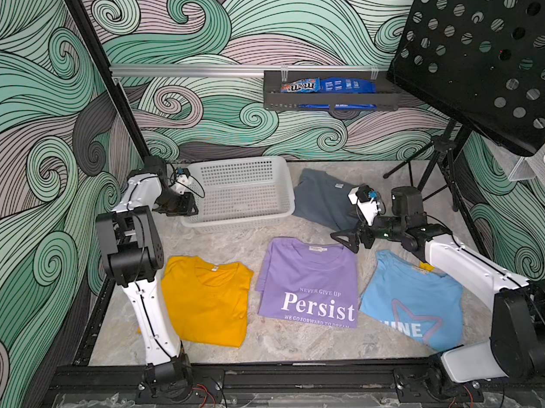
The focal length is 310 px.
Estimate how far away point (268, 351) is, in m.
0.802
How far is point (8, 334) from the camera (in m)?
0.639
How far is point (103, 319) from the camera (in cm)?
85.4
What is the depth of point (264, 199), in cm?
111.1
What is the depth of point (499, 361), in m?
0.474
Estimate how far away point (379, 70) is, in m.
0.951
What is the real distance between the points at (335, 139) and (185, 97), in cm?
56.3
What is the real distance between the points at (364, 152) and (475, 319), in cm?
66.9
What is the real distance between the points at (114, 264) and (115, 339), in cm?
38.7
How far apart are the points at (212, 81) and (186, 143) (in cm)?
28.1
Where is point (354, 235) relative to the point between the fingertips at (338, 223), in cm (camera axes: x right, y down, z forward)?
2.1, 1.5, -10.3
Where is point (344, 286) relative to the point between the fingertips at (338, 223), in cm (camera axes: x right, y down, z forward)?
2.8, 18.7, 5.6
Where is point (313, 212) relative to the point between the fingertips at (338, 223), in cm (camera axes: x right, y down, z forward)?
-5.0, -1.5, 20.3
